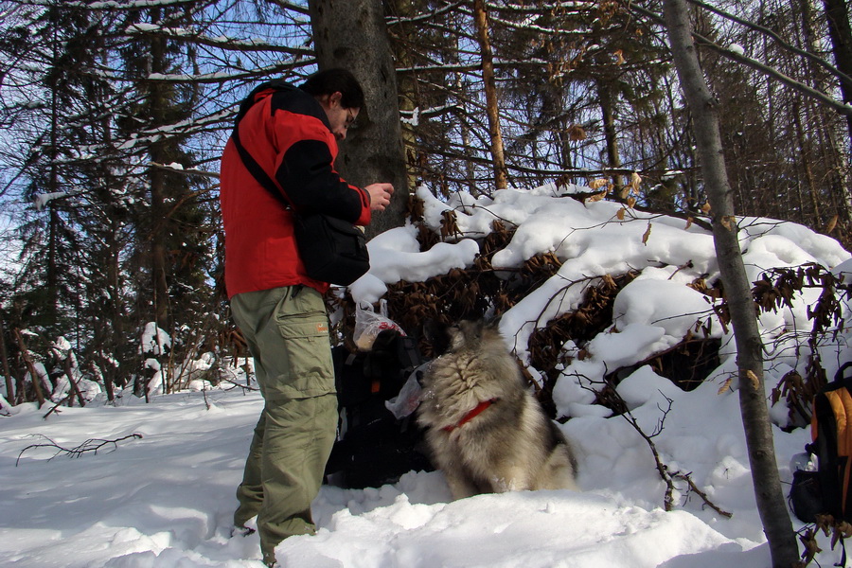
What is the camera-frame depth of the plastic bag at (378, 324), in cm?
291.2
